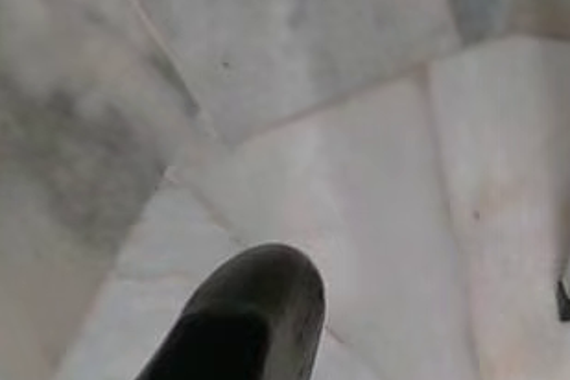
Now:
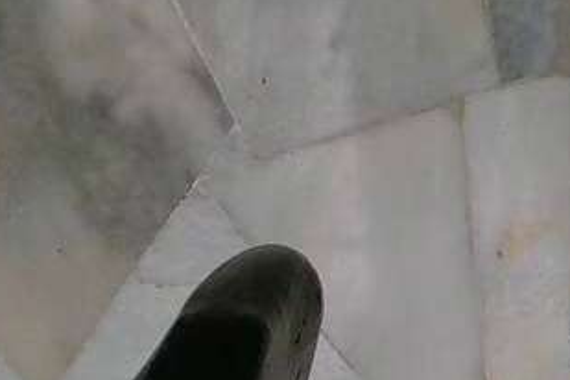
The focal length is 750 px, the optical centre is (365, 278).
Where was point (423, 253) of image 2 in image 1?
[401, 222]
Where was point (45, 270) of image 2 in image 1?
[22, 275]
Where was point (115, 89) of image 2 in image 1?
[76, 86]
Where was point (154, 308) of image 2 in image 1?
[137, 303]
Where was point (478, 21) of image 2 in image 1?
out of view
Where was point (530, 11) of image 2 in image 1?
out of view
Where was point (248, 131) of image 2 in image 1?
[214, 117]
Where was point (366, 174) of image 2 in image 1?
[337, 149]
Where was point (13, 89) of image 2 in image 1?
out of view
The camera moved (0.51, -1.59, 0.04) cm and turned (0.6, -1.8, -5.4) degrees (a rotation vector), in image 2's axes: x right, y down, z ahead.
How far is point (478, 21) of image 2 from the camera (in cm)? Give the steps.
In image 1: out of view, so can't triangulate
Estimated depth: about 65.0 cm
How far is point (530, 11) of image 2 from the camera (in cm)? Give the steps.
In image 1: out of view, so can't triangulate
Estimated depth: about 65.0 cm
